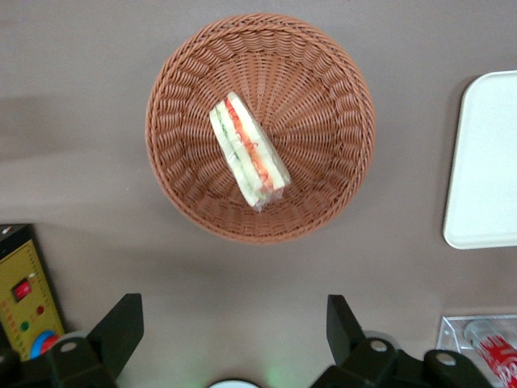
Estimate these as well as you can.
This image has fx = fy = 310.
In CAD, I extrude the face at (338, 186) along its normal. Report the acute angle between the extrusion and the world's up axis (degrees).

60

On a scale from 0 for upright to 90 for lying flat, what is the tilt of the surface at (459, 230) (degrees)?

89

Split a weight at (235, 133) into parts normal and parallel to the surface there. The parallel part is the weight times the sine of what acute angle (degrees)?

48

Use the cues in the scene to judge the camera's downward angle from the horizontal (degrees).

69

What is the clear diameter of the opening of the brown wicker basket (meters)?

0.274

